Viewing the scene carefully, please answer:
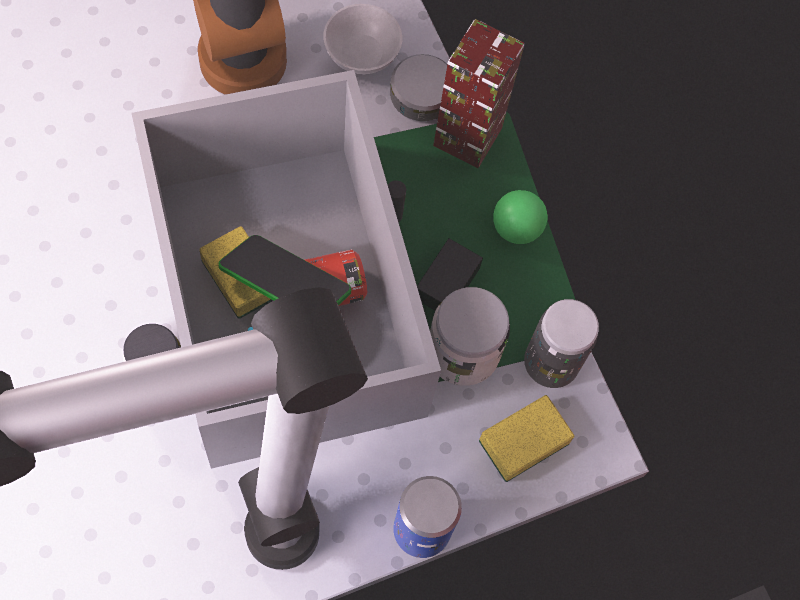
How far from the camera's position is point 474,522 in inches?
56.92

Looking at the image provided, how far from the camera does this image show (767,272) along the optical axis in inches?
96.93

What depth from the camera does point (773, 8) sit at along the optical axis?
2.70 metres

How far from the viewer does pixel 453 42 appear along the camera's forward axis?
261.8 centimetres

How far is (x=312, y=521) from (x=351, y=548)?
0.18 meters

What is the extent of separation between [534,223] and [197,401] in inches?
28.75

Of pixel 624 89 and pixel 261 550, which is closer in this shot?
pixel 261 550

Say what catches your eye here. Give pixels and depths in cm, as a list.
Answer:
- jar (561,343): 139.5 cm
- bowl (362,38): 167.9 cm

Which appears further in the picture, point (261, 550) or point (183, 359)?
point (261, 550)

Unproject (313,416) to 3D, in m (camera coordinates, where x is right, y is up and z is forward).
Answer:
(-0.067, -0.090, 0.969)

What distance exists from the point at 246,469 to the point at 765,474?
3.965ft

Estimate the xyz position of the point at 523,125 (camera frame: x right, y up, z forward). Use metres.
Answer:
(0.250, 0.354, 2.553)

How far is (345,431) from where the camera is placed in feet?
4.77

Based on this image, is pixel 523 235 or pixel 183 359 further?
pixel 523 235

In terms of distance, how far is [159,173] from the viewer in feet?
5.07

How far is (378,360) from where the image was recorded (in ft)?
4.95

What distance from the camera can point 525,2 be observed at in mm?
2667

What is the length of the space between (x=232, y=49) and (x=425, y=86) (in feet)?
0.83
